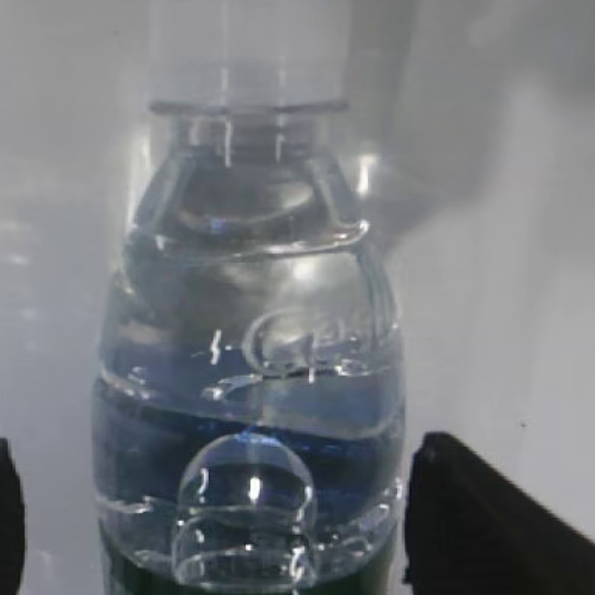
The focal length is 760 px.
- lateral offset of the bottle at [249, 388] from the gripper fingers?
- 0.007 m right.
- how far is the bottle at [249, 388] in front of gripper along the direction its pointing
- Approximately 0.006 m.
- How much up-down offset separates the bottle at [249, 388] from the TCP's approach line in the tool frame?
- 0.009 m up.
